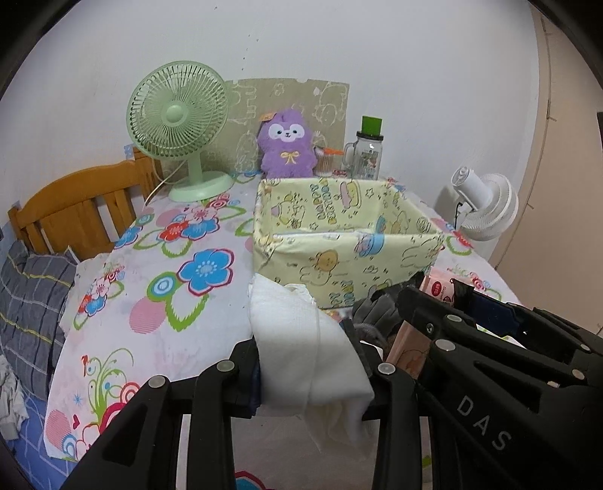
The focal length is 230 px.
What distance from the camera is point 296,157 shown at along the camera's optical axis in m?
0.521

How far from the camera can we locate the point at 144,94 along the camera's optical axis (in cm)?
27.0

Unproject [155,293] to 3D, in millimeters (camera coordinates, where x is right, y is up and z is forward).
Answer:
(-200, -40, 265)

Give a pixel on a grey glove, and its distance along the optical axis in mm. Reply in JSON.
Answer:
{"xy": [373, 307], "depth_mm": 209}

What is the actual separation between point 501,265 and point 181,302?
4.958 feet

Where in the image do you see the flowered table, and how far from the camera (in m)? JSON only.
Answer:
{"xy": [158, 301], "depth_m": 0.254}

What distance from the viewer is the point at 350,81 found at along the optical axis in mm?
512

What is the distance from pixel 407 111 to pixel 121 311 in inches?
34.78

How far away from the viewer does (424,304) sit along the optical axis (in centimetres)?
10.6

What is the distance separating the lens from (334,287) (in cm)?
23.2

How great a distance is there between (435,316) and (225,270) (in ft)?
0.888

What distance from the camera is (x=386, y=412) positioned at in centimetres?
6.0

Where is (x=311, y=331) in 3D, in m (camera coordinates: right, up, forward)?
(0.003, -0.026, 0.087)

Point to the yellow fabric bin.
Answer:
[339, 233]

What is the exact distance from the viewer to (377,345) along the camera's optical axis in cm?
18.3

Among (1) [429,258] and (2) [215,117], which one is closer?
(1) [429,258]

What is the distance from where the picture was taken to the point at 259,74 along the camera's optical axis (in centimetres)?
46.6

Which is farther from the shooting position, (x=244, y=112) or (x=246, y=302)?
(x=244, y=112)

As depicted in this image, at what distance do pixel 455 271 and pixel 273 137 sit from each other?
497mm

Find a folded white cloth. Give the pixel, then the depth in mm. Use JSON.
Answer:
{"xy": [302, 339], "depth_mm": 84}

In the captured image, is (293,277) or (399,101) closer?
(293,277)
